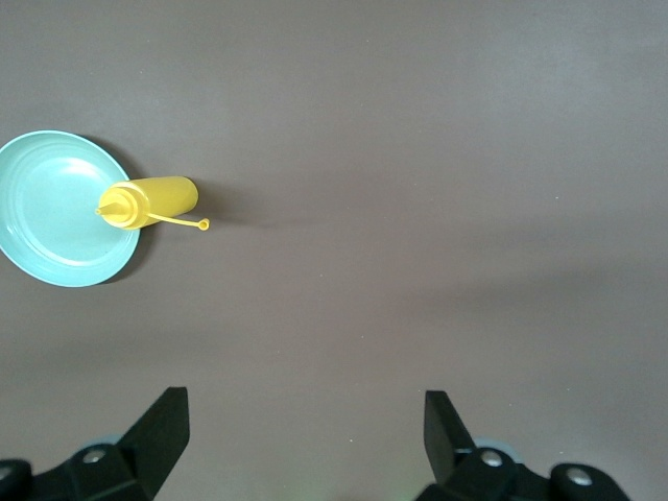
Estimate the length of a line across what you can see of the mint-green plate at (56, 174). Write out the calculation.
Actual size ≈ 19.6 cm
Opposite edges: (69, 134), (69, 286)
Apparent size = 286 - 134 = 152 px
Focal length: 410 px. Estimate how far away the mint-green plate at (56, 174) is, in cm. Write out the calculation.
Distance from the camera = focal length * actual size / apparent size = 410 * 19.6 / 152 = 52.9 cm
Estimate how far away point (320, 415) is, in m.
0.598
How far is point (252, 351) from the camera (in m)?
0.575
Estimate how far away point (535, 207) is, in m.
0.522
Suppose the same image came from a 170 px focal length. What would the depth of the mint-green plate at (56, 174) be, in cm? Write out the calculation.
Distance from the camera = focal length * actual size / apparent size = 170 * 19.6 / 152 = 21.9 cm
